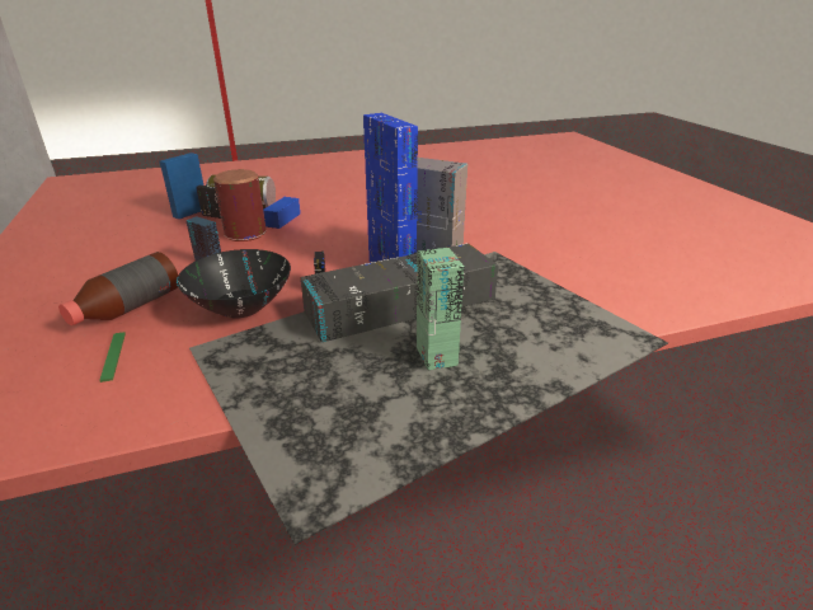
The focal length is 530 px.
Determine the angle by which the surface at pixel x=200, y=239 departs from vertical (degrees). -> 0°
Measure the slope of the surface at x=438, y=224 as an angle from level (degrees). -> 90°
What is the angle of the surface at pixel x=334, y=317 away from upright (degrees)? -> 0°
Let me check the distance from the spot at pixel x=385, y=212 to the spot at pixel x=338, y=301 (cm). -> 18.1 cm
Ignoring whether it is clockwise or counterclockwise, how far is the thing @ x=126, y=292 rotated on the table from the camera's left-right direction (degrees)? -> 57°
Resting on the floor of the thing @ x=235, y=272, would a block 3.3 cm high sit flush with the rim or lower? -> yes
